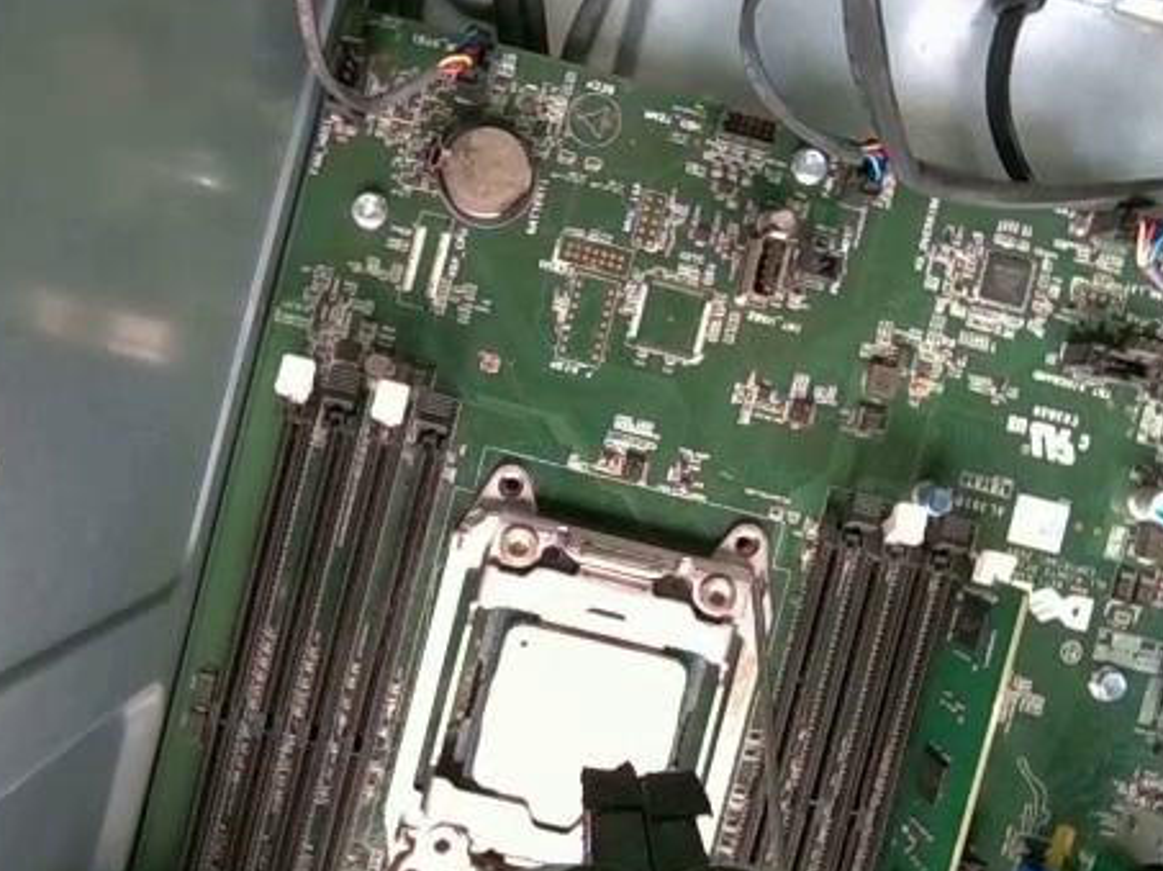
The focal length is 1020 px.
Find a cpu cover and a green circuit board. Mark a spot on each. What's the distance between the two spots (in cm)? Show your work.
Cpu cover: at (596, 566), depth ≈ 22.8 cm
Green circuit board: at (786, 378), depth ≈ 23.5 cm
Offset in the image plane ≈ 6.1 cm
Depth offset = 23.5 - 22.8 = 0.7 cm
Distance = √(offset in the image plane² + depth offset²) = √(6.1² + 0.7²) = 6.1 cm
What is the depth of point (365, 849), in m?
0.232
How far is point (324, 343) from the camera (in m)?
0.230
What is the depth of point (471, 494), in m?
0.232
